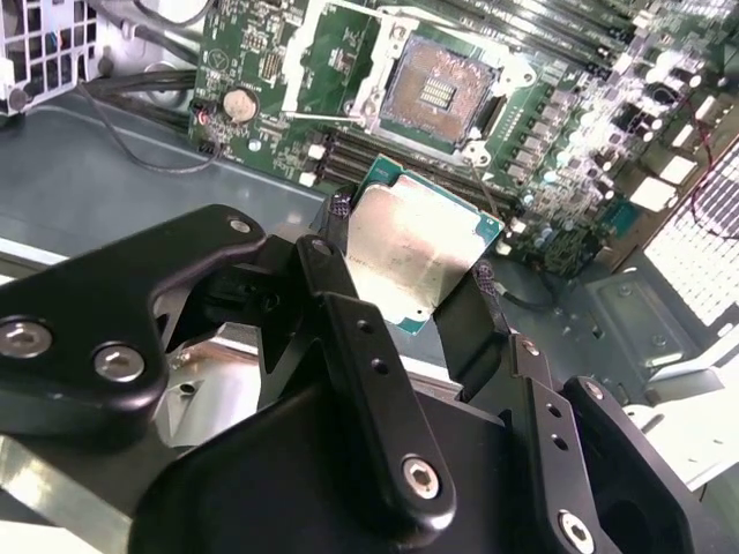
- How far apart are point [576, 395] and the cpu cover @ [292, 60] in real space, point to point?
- roughly 24.5 centimeters
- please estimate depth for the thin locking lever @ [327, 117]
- Close to 29.1 centimeters.
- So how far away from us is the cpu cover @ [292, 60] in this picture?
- 27.4 centimeters, roughly.
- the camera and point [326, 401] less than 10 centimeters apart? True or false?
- true
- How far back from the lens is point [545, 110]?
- 28.1 centimeters from the camera.
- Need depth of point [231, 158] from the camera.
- About 31.2 centimeters.
